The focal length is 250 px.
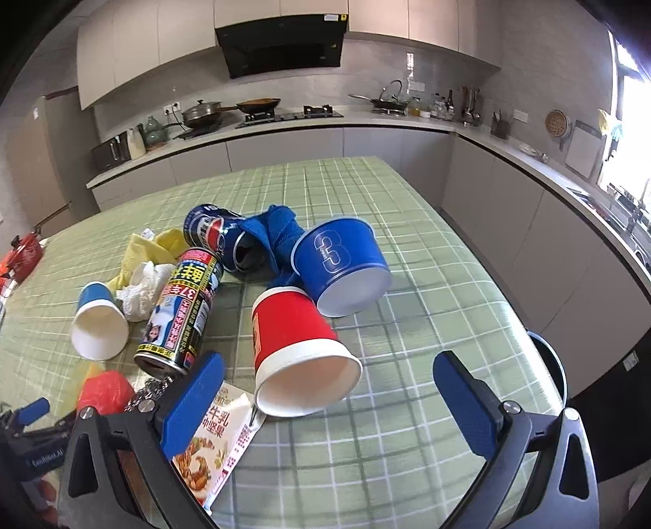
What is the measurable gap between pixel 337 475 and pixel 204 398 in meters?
0.11

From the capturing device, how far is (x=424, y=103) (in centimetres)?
164.8

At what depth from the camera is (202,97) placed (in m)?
1.43

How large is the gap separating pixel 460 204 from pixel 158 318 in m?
1.96

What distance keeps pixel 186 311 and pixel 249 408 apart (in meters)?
0.10

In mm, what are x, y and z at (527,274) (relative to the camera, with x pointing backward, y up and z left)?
(-1068, 29, -1128)

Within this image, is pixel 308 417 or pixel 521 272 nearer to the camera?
pixel 308 417

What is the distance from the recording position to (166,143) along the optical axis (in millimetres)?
1466

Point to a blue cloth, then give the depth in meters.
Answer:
(273, 232), 0.252 meters

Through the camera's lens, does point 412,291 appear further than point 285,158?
No

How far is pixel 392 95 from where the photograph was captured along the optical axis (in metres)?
1.55

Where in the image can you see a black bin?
(549, 366)

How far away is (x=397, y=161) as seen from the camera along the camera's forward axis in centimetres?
158.7

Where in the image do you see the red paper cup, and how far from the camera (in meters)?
[301, 350], 0.130 meters

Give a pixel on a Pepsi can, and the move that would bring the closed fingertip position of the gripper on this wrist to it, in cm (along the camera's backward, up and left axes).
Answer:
(212, 236), offset (-11.3, 8.3, 12.3)

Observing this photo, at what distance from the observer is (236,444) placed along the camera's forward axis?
0.13m

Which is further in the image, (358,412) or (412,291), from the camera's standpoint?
(412,291)

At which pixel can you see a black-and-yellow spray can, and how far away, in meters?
[183, 313], 0.180 meters

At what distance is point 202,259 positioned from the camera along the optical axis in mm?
225

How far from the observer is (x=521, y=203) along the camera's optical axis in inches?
40.27

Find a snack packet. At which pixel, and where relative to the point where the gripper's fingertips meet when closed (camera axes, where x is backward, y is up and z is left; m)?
(216, 440), offset (0.009, -0.063, 0.070)

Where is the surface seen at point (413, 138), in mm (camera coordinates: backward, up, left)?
(-1464, 983, -599)

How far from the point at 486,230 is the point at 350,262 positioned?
1630mm
